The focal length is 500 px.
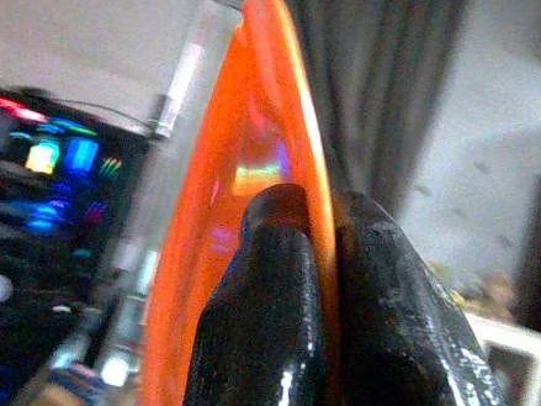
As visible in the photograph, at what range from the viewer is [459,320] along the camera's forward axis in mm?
64

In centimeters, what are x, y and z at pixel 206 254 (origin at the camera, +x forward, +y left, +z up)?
(17.7, 2.3, -1.8)

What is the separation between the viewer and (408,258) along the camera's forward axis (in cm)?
6.8

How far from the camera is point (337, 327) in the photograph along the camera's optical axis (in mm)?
68

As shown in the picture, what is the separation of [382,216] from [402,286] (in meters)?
0.015

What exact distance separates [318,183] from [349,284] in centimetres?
1.8

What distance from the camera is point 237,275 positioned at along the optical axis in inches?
2.66

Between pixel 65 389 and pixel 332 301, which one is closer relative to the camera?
pixel 332 301

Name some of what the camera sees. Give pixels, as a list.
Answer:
- orange plate (233, 242)

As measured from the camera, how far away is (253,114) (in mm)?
156

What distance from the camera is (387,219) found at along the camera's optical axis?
77 mm

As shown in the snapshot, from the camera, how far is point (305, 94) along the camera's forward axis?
0.088 m

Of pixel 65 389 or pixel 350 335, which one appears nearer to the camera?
pixel 350 335

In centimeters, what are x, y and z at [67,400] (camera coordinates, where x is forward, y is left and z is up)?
(88.2, 35.2, -34.0)

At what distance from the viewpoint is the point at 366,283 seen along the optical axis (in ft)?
0.214
